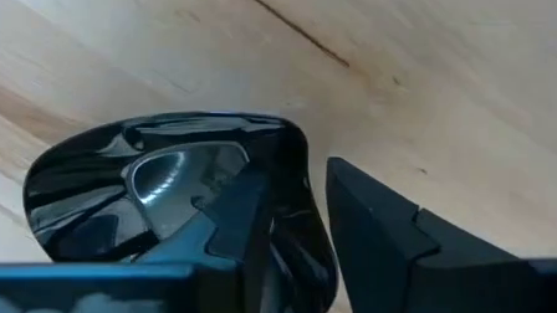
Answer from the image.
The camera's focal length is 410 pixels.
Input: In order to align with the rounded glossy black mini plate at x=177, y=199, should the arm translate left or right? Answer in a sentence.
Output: The lateral correction needed for the rounded glossy black mini plate at x=177, y=199 is to the left.
